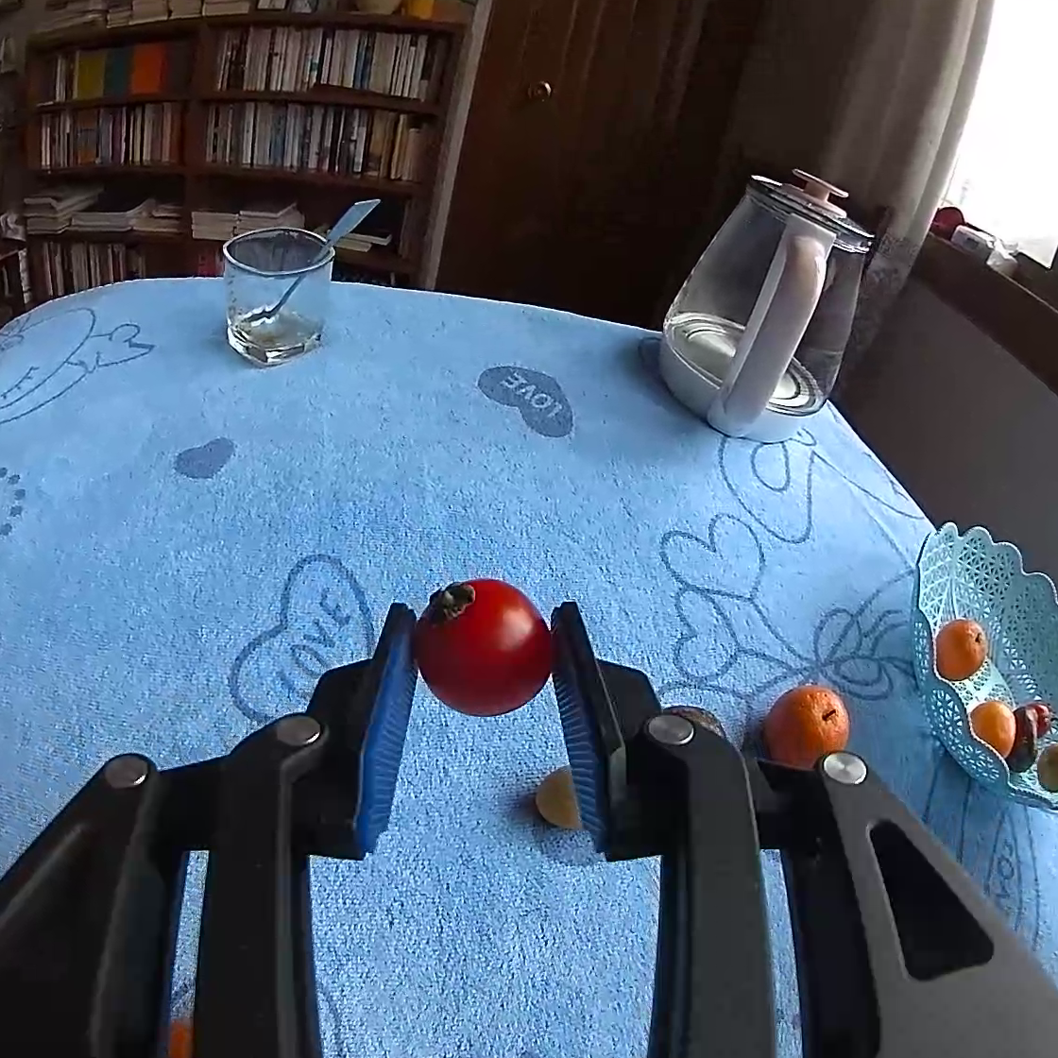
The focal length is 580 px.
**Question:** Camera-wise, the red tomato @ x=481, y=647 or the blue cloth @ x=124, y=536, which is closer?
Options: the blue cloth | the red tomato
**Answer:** the red tomato

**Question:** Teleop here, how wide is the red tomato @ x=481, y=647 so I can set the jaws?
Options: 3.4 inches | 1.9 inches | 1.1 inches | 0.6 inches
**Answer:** 1.1 inches

